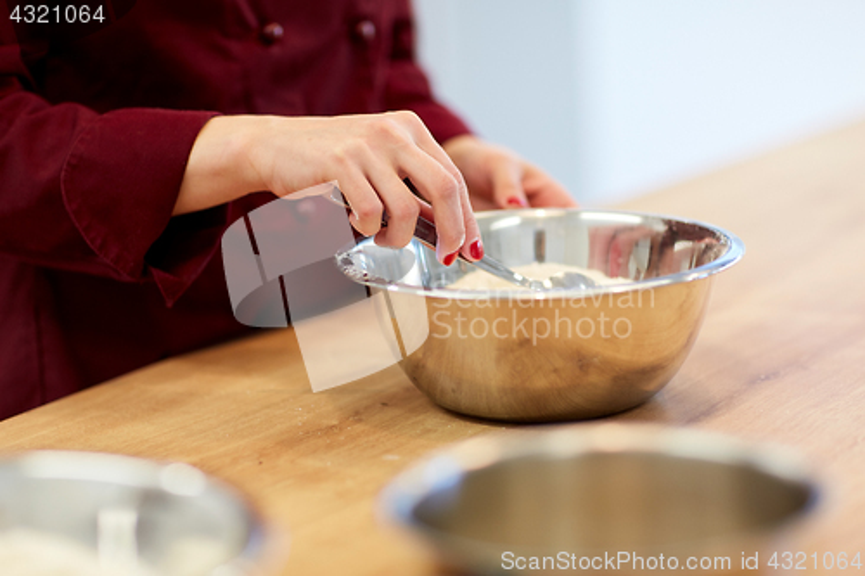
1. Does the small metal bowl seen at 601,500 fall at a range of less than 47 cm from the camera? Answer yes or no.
no
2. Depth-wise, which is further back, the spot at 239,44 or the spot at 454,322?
the spot at 239,44
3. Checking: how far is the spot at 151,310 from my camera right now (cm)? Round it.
95 cm
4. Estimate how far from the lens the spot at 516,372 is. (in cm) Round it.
73 cm
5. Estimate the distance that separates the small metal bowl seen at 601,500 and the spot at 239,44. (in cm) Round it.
44 cm
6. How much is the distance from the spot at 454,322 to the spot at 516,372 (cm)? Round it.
4 cm
